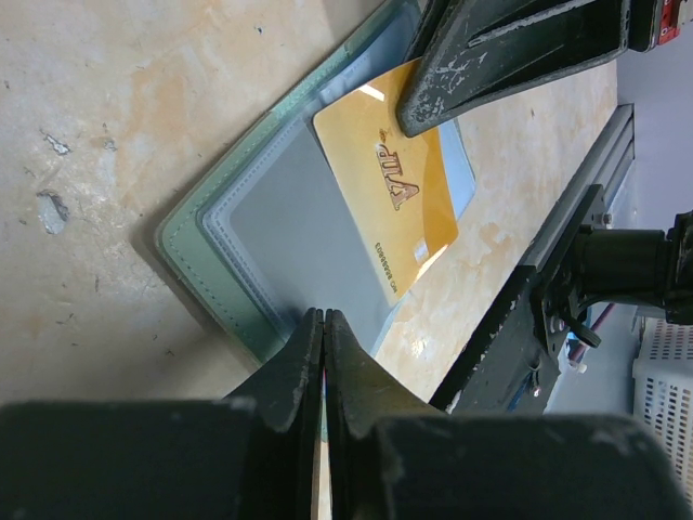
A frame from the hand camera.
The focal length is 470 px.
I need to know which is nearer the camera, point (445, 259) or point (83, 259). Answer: In the depth comparison of point (445, 259) and point (83, 259), the closer one is point (83, 259).
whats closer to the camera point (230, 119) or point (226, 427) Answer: In the depth comparison of point (230, 119) and point (226, 427), the closer one is point (226, 427).
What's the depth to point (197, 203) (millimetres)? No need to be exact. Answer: From where the picture was taken, point (197, 203) is about 124 mm away.
